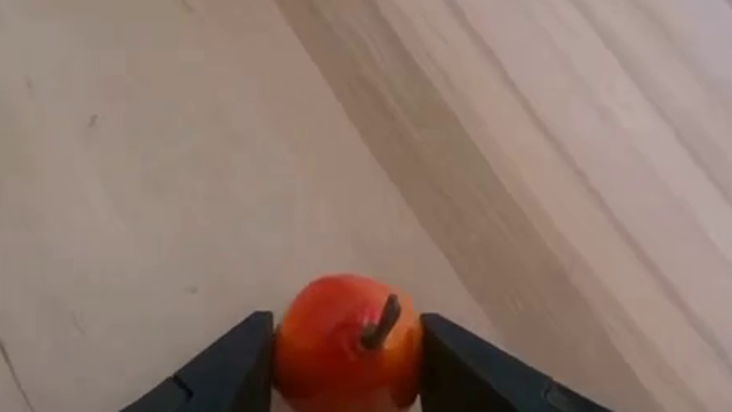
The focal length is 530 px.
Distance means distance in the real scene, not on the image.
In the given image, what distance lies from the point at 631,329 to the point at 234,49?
12.5cm

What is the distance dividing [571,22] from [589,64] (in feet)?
0.05

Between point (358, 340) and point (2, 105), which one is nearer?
point (358, 340)

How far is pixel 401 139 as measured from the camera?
0.14m

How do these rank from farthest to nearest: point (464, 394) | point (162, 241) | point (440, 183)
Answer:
point (440, 183), point (162, 241), point (464, 394)

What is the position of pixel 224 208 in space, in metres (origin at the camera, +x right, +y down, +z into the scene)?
(-0.034, 0.001, 0.123)

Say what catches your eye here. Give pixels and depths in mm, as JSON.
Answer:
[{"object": "small orange-red ball", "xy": [347, 358], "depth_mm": 89}]

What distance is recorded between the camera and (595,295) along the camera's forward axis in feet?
0.46

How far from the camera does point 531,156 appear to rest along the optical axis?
6.00 inches

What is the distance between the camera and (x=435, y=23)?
163 mm

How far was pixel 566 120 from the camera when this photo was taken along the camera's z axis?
160mm

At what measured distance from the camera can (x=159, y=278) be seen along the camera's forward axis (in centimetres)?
11.3

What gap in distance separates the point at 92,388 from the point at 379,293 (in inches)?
2.45

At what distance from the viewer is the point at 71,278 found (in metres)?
0.11

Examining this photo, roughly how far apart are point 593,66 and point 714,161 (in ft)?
0.15

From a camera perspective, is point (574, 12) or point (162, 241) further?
point (574, 12)

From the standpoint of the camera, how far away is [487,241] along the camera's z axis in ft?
0.45

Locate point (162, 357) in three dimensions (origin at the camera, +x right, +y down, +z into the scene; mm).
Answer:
(-43, 32, 107)
